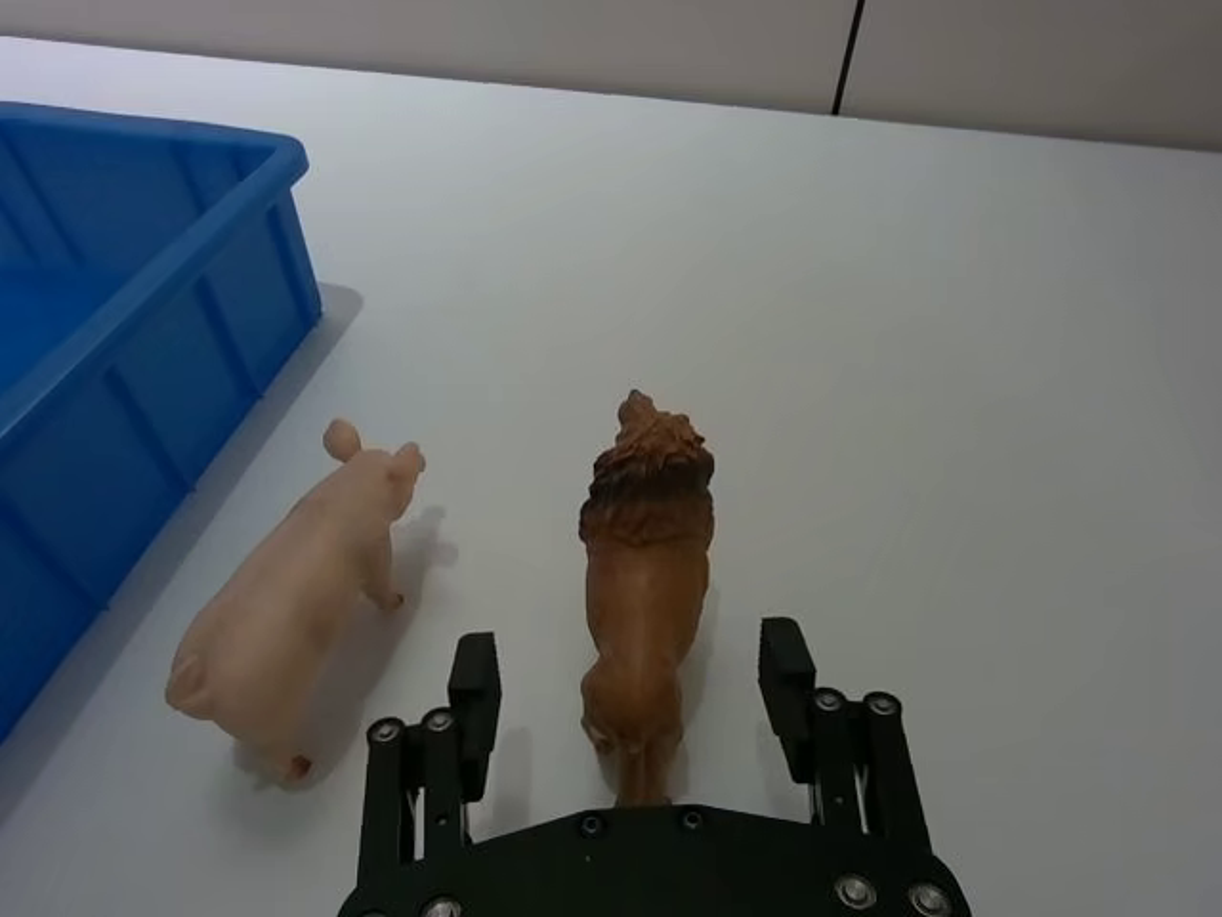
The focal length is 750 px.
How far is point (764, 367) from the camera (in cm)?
31.2
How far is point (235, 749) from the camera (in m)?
0.198
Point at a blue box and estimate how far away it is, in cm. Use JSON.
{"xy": [161, 144], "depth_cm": 28.3}
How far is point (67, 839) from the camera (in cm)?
18.1
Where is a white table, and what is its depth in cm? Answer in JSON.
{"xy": [991, 308], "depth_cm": 34.4}
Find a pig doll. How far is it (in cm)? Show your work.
Pixel: (296, 614)
Edges: (229, 733), (386, 449)
Apparent span = sqrt((386 - 229)^2 + (733 - 449)^2) = 325 px
Physical span ≈ 8.3 cm
Distance = focal length * physical span / apparent span = 750 * 8.3 / 325 = 19.2 cm
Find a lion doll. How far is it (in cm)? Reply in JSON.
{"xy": [644, 543], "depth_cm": 17.2}
